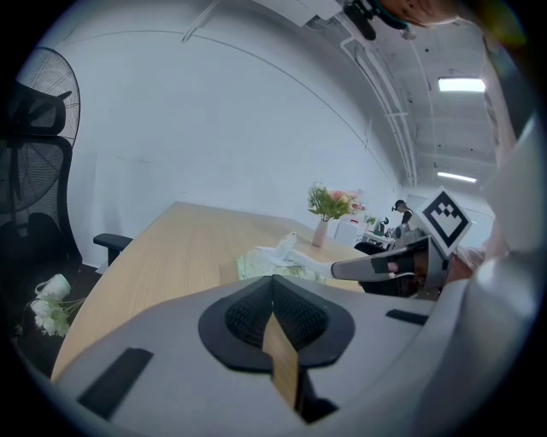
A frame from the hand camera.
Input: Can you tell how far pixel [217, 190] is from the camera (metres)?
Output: 0.867 m
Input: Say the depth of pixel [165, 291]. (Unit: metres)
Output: 0.147 m
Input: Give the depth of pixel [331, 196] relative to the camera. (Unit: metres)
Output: 0.527 m
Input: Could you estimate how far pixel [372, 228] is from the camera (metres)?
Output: 2.447 m
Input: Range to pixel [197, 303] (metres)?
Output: 0.062 m
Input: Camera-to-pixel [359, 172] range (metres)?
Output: 1.707 m
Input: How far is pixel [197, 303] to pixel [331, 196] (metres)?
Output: 0.568 m
